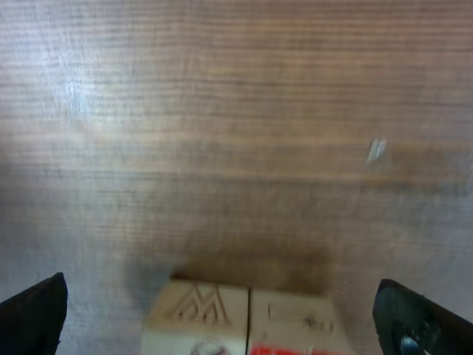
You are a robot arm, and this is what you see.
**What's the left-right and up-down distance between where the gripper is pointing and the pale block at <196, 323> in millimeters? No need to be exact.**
Left 7 millimeters; down 6 millimeters.

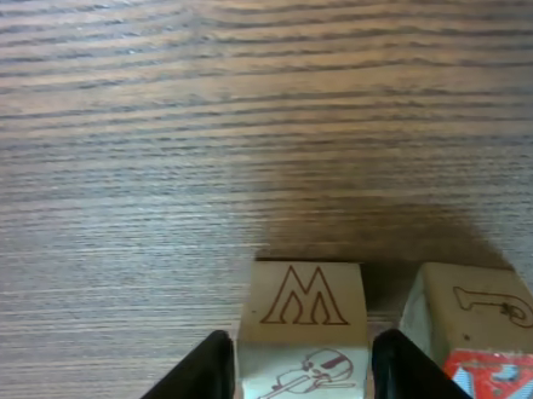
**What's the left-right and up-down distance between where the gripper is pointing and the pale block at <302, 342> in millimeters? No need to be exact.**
Left 1 millimeter; up 6 millimeters.

